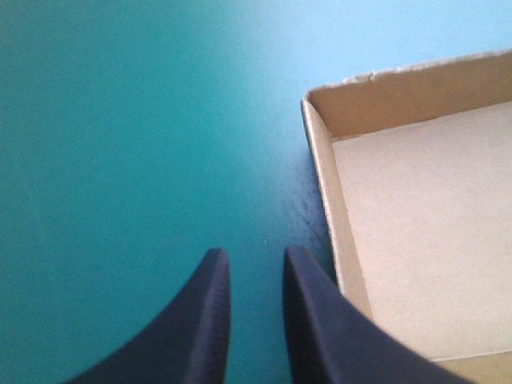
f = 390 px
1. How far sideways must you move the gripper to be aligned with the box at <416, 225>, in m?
right 0.125
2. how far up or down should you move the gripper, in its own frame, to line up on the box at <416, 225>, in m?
down 0.074
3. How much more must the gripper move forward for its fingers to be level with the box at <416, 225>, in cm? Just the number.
16.9
